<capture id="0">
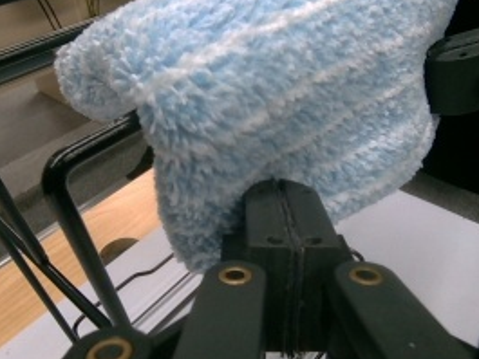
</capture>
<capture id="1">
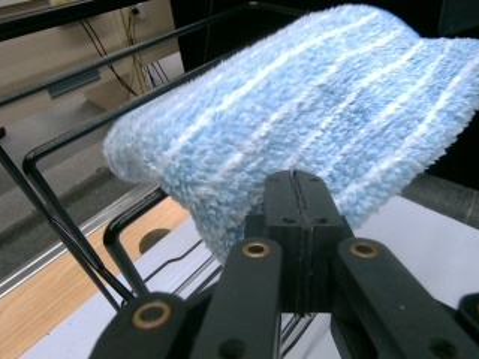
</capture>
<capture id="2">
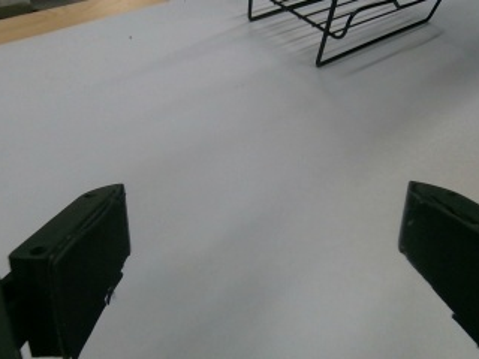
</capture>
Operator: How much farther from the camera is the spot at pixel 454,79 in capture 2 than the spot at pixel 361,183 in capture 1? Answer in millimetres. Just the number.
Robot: 198
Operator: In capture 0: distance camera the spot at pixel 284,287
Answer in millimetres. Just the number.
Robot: 78
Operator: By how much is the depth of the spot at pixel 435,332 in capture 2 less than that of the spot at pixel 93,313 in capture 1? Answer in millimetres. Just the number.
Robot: 181
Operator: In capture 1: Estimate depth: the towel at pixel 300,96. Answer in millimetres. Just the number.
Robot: 138
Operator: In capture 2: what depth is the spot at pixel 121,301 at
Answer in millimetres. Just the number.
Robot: 166
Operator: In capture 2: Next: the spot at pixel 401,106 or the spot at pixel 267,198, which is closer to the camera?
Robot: spot at pixel 267,198
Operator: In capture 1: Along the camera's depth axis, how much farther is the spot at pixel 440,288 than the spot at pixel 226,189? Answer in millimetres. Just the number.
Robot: 240
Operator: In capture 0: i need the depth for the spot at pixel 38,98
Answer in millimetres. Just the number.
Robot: 1882
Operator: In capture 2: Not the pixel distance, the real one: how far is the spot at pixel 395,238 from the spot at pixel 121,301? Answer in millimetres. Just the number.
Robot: 164
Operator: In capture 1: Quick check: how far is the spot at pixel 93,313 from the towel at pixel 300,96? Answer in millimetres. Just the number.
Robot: 330
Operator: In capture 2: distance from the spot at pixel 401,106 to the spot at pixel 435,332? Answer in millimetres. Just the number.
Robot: 190
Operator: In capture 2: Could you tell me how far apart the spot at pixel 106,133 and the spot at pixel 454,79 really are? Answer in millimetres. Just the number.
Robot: 326
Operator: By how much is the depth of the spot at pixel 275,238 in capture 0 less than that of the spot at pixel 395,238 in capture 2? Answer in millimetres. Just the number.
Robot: 124
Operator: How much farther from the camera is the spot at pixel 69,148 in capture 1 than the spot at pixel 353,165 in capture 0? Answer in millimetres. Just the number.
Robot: 1507
